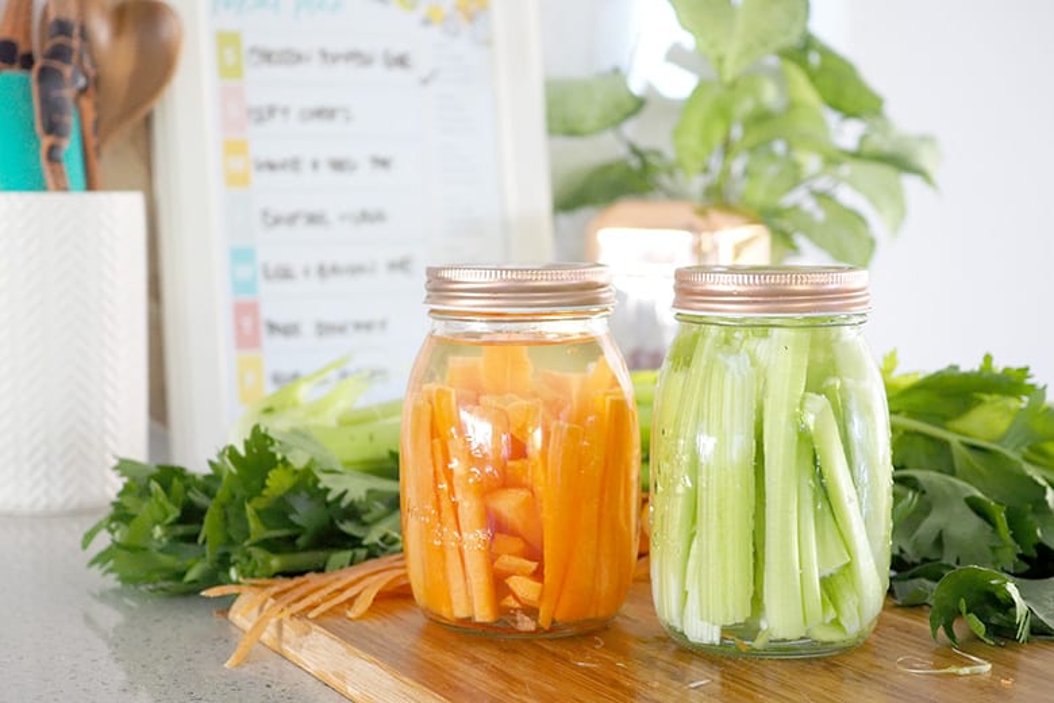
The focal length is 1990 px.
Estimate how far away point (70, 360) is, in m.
0.995
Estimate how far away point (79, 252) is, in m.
0.990
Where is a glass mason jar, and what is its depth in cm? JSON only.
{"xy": [769, 464], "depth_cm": 67.4}
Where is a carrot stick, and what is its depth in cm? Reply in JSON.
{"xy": [423, 510], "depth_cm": 72.1}
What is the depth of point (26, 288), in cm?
98.5
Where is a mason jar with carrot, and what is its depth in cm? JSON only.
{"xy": [519, 453], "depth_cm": 70.5}
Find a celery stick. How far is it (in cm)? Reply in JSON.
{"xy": [784, 481], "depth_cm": 67.2}
